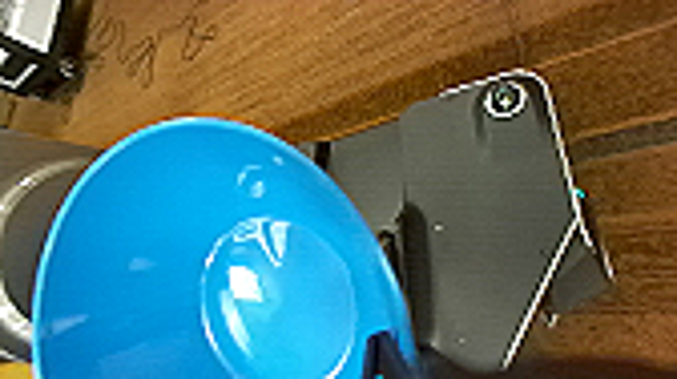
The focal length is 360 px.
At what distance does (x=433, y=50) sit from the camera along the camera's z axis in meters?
0.814

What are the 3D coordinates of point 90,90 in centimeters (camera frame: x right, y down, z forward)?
(-112.8, -45.2, 166.2)

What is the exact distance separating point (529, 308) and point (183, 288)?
406mm

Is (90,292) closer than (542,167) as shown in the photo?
Yes

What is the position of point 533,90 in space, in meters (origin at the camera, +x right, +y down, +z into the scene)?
(0.282, -0.142, 0.522)

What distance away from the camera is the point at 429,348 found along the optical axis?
48.5 cm

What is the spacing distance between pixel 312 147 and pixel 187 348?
2.146 feet

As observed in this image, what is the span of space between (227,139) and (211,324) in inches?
4.19

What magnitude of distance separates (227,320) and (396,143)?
22.18 inches

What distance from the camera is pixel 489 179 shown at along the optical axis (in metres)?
0.515

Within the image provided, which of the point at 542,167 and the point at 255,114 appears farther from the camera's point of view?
the point at 255,114

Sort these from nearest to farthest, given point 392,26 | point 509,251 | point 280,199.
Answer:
point 280,199, point 509,251, point 392,26

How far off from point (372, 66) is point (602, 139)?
1.646ft

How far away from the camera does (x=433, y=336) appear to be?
490mm

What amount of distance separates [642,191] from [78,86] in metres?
2.137

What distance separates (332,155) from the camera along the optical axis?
834 millimetres

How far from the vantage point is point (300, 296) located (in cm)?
17.9

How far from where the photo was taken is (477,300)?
0.471 m

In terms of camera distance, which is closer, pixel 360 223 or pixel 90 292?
pixel 360 223

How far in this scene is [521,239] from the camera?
46.0 centimetres

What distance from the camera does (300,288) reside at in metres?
0.179

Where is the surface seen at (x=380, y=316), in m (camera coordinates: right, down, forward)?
(0.018, 0.053, 0.152)

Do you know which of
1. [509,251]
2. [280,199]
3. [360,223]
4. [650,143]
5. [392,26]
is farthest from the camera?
[392,26]
